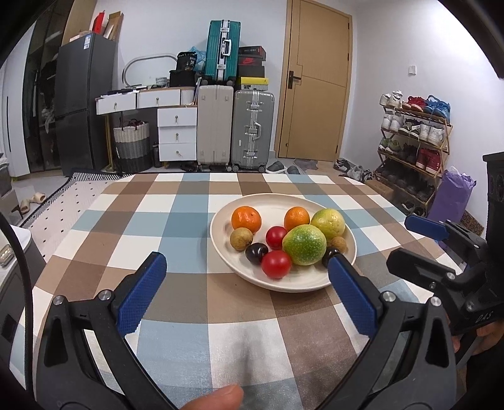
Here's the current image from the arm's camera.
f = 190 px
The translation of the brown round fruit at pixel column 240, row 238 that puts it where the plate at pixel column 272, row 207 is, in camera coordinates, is 60 mm to the right, 39 mm up and 121 mm forward.
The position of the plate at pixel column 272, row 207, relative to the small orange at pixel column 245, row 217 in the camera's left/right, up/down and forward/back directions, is 52 mm to the right, 12 mm up and 88 mm forward.
